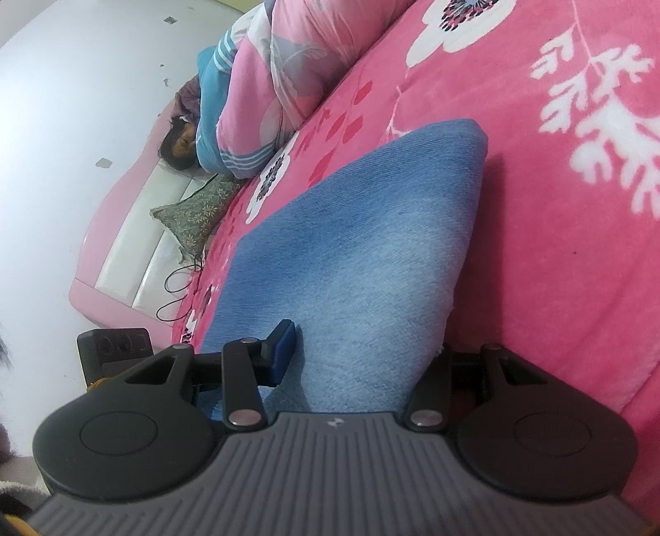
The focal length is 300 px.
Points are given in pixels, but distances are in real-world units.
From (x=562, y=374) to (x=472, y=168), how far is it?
2.99 inches

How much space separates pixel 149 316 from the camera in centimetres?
106.9

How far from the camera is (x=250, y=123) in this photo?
0.689 meters

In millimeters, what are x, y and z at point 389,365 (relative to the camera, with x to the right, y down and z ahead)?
(13, 27, 73)

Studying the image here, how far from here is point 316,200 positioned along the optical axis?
17.0cm

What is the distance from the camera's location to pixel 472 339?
0.106m

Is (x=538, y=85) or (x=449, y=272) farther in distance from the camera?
(x=538, y=85)

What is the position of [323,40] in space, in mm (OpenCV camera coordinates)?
(-25, -420, 494)

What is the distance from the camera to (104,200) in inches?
43.16

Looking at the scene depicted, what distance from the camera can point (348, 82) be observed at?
20.56 inches

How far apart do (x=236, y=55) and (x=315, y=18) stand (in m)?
0.246

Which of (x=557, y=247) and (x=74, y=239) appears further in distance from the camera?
(x=74, y=239)

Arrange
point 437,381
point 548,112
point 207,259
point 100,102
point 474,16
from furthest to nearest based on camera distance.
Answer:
point 100,102
point 207,259
point 474,16
point 548,112
point 437,381

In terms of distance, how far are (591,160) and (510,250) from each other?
0.169 feet

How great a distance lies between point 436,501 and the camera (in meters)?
0.036

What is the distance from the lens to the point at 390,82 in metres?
0.344

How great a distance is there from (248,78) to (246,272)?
0.567 metres

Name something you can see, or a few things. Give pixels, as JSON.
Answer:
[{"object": "jeans", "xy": [371, 248]}]
